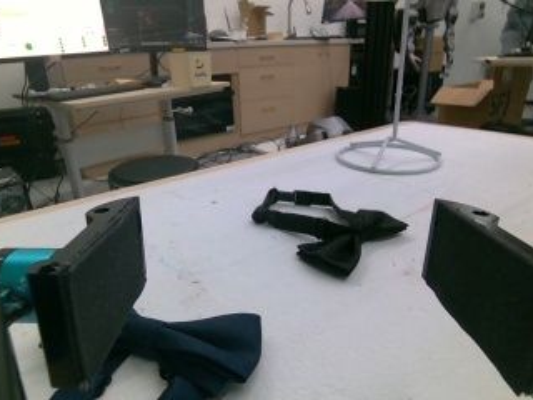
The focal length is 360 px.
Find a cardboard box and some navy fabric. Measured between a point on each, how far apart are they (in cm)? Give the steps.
Cardboard box: at (477, 104), depth: about 198.2 cm
Navy fabric: at (205, 350), depth: about 17.1 cm
Gap across the image: about 141.7 cm
Depth gap = 198.2 - 17.1 = 181.1 cm
Straight-line distance = sqrt(gap across the image^2 + depth gap^2) = sqrt(141.7^2 + 181.1^2) = 229.9 cm
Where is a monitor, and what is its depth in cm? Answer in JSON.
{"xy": [2, 30], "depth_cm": 136.4}
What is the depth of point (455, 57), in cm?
334.3
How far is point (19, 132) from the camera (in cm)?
238.0
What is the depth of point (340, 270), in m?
0.248
